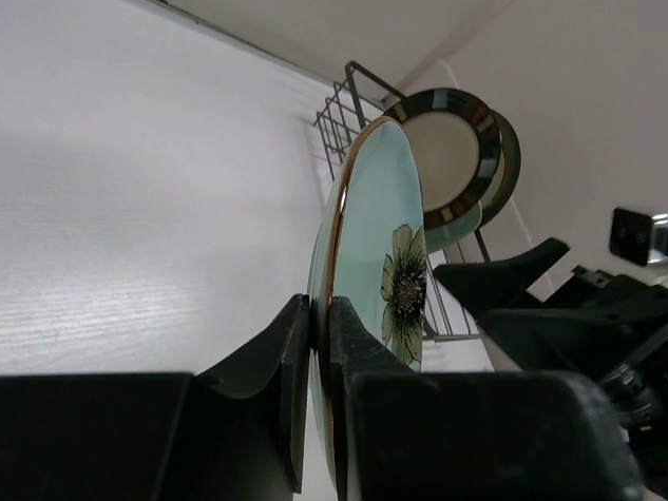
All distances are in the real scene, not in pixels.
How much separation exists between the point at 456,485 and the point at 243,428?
0.029 metres

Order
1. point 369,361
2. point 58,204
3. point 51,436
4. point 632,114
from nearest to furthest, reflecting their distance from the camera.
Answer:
point 51,436 → point 369,361 → point 58,204 → point 632,114

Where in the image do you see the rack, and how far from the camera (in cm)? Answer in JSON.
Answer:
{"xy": [339, 112], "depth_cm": 74.9}

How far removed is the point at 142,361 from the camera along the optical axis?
326mm

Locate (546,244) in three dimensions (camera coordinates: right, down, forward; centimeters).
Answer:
(18.5, -0.6, 35.8)

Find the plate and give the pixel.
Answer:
(402,209)

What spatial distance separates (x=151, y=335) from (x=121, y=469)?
1.124 feet

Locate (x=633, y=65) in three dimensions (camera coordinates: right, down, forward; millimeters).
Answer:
(481, -296, 657)

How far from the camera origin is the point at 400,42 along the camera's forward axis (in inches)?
31.25

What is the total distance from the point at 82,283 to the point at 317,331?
0.267m

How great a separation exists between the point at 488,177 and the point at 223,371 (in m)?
0.537

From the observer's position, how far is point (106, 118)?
1.294ft

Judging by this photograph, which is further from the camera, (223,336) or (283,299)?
(283,299)

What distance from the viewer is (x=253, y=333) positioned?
414 mm

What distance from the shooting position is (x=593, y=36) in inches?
27.26

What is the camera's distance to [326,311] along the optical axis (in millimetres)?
130

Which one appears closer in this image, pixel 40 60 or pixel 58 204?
pixel 58 204

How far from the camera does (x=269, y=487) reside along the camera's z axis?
0.225 ft

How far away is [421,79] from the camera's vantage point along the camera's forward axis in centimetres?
89.8
